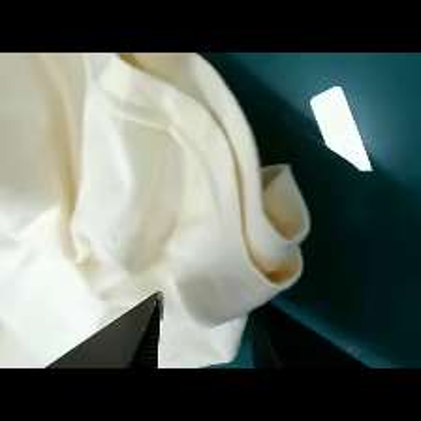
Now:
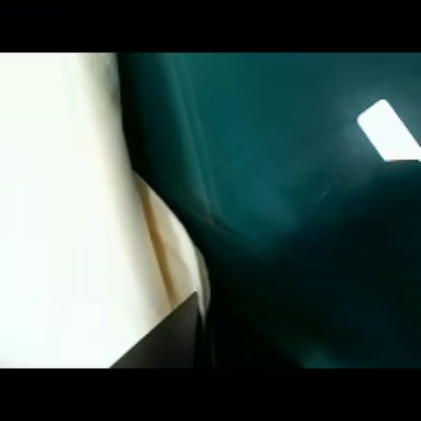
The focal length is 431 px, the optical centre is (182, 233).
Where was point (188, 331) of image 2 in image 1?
on the gripper
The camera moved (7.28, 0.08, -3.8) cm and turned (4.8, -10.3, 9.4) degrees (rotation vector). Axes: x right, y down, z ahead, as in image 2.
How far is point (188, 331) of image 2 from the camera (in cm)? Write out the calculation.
In image 1: it moves with the camera, so can't triangulate
Depth ≈ 12.9 cm
